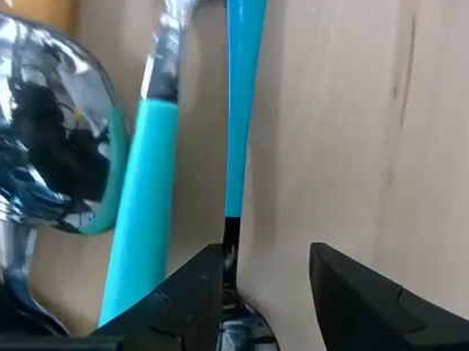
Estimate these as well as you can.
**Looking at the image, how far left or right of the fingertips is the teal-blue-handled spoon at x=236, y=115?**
1 centimeter to the left

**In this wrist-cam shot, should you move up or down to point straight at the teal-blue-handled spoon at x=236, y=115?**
Up

